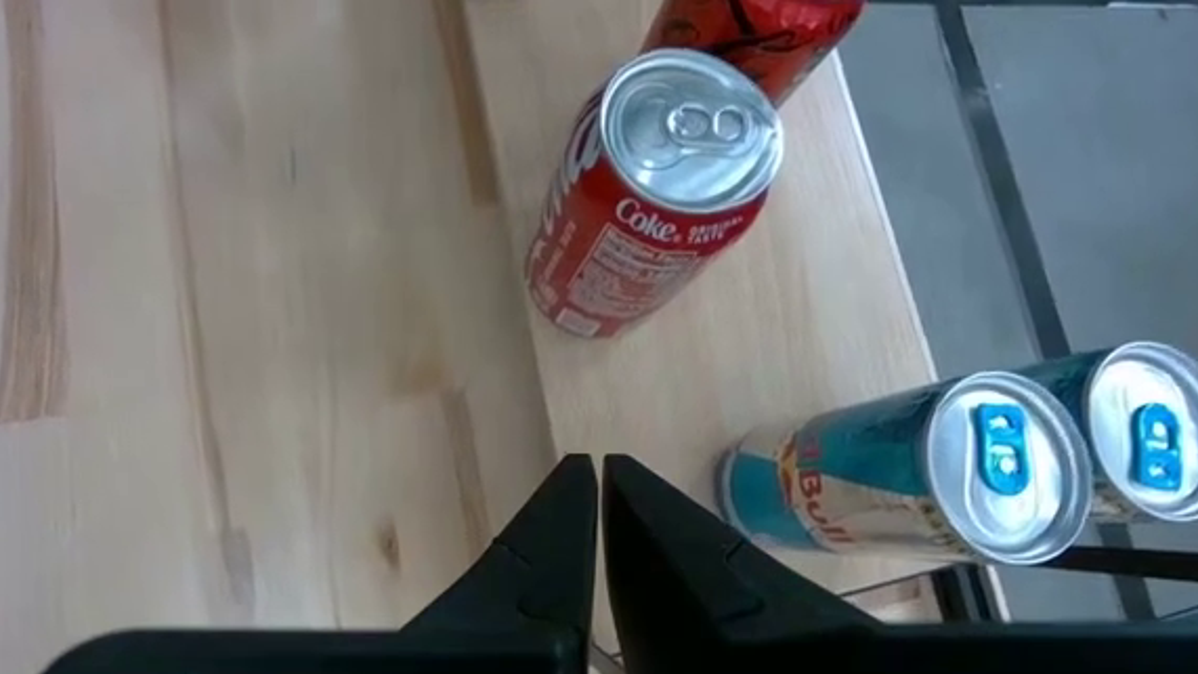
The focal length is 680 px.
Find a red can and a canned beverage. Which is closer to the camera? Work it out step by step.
Red can: pixel (771, 34), depth ≈ 23.2 cm
Canned beverage: pixel (672, 156), depth ≈ 19.4 cm
Compare the depths: 19.4 < 23.2
Closer to the camera: canned beverage
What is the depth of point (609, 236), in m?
0.21
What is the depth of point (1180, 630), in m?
0.04
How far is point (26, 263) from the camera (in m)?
0.31
